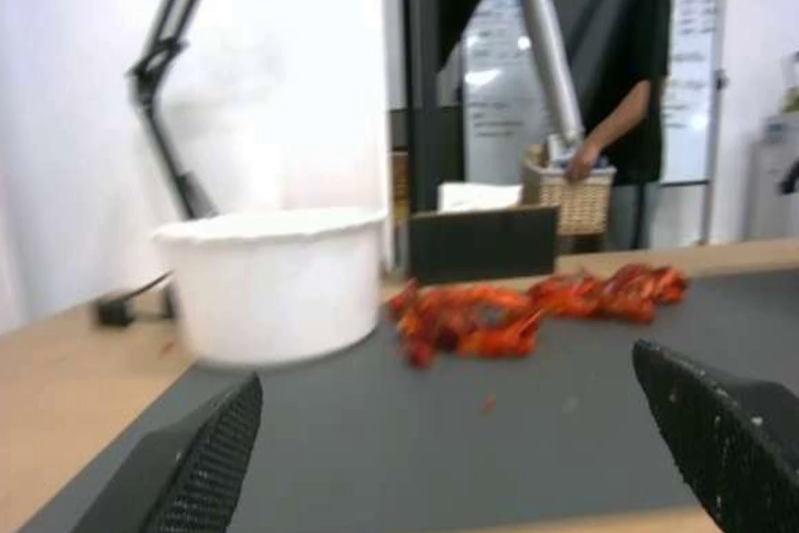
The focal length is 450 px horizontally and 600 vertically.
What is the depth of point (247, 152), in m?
0.772
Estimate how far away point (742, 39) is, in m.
2.510
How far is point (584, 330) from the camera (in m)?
0.431
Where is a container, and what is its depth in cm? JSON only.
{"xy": [277, 288], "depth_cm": 36.6}
